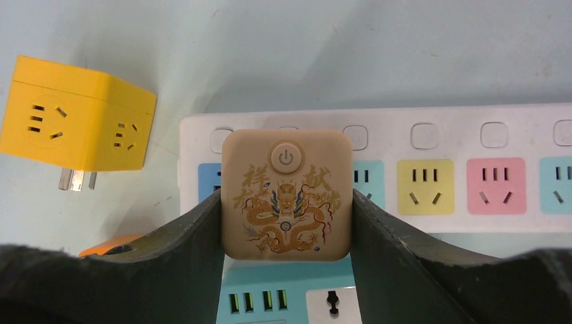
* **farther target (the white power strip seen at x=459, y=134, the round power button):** The white power strip.
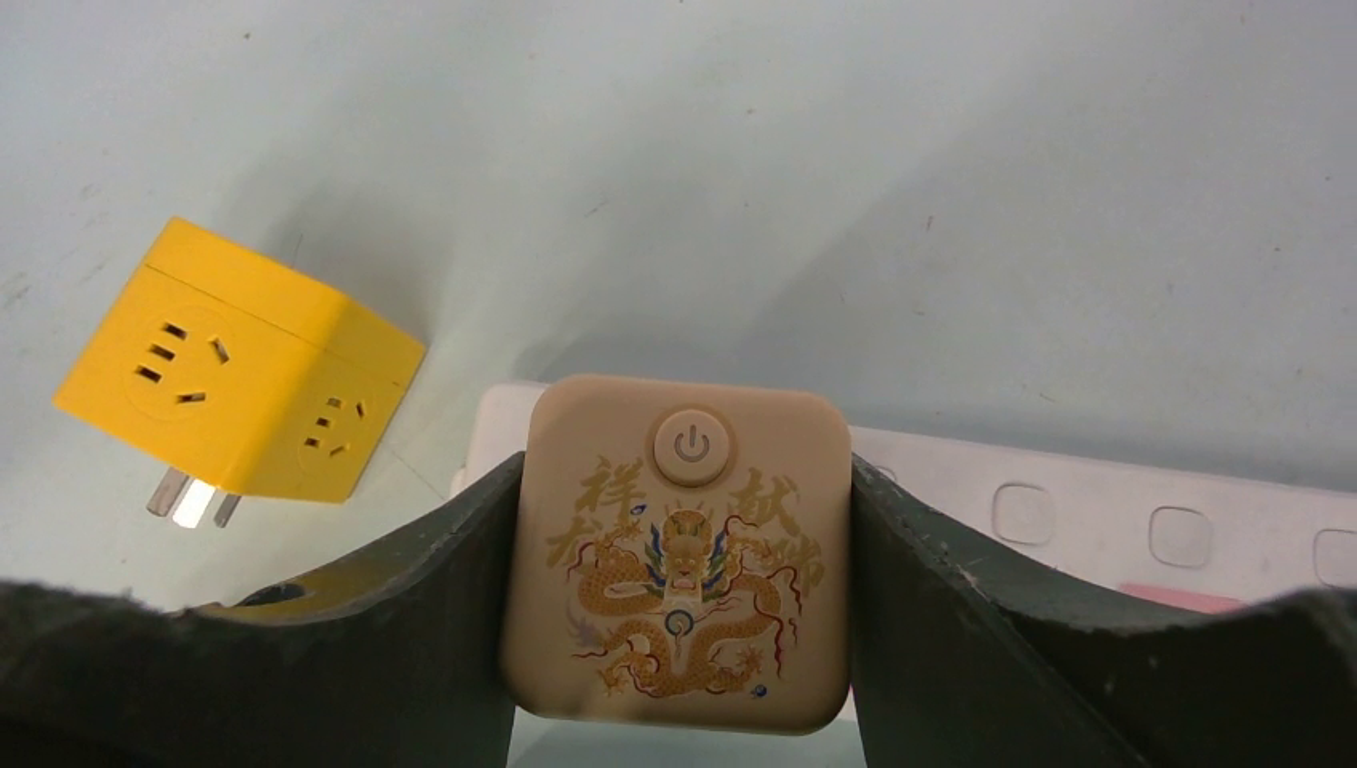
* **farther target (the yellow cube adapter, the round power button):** The yellow cube adapter.
